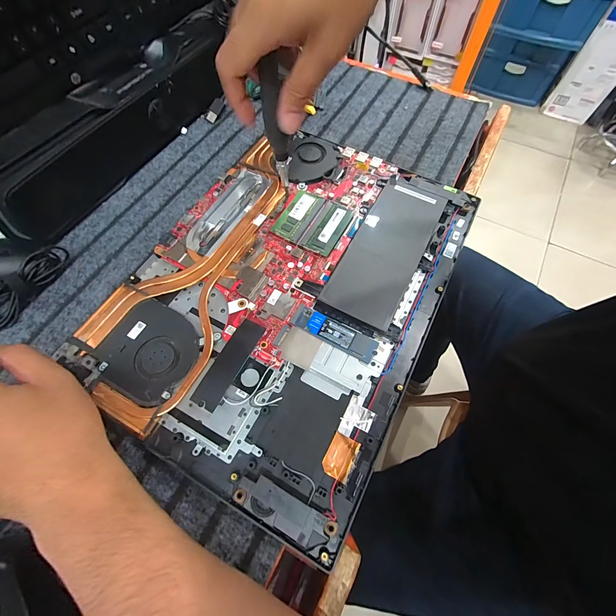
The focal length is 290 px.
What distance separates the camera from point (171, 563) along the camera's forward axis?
0.17 meters

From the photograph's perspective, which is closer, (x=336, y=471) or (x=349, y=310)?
(x=336, y=471)

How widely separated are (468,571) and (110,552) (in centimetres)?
40.1

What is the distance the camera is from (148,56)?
1.187 ft

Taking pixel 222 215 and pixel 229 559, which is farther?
pixel 222 215

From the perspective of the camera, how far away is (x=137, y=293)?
0.28 m

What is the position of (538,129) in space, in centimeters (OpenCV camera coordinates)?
(133.7, -103.6, 168.8)

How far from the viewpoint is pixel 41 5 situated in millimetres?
267

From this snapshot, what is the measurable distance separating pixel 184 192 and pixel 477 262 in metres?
0.56

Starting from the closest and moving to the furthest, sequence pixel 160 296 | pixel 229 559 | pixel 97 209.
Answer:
pixel 229 559 → pixel 160 296 → pixel 97 209

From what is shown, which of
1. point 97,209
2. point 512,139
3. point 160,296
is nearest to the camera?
point 160,296

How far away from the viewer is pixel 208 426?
0.24m

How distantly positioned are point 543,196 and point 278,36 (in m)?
1.76

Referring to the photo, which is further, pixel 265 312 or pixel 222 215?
pixel 222 215

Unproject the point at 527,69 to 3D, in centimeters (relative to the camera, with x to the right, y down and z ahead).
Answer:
(123.6, -134.6, 164.4)

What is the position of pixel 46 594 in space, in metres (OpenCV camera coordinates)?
(-0.160, 0.176, 0.180)

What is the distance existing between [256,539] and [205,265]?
0.792ft

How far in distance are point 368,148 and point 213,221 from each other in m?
0.24

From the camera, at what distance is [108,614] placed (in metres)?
0.15

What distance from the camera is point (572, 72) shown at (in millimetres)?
1511

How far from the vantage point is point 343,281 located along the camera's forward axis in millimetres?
291

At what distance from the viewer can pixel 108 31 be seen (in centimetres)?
31.5

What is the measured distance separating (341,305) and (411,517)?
315mm
